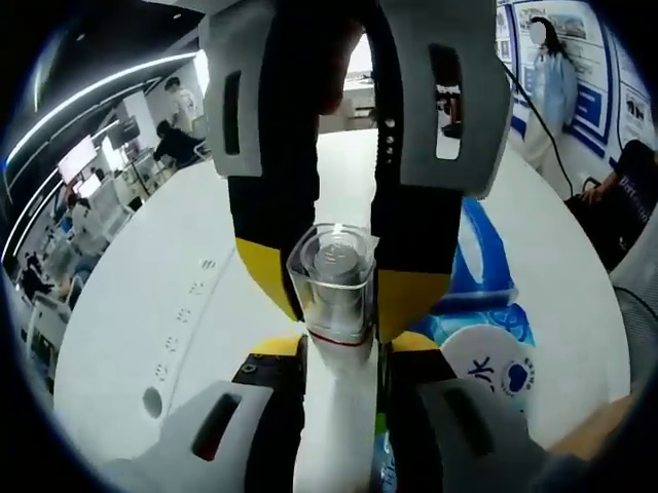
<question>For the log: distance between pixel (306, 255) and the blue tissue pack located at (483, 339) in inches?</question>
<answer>4 inches.</answer>
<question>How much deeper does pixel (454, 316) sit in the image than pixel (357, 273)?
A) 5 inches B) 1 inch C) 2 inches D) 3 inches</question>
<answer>C)</answer>
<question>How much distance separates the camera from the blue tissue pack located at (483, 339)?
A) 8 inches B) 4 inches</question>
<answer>B)</answer>
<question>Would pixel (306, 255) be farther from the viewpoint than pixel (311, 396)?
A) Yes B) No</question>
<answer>B)</answer>
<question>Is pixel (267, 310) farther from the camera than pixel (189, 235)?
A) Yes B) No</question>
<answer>B)</answer>
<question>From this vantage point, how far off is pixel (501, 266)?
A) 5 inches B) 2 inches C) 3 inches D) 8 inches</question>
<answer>A)</answer>
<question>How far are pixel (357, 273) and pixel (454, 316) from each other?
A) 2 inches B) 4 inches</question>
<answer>B)</answer>
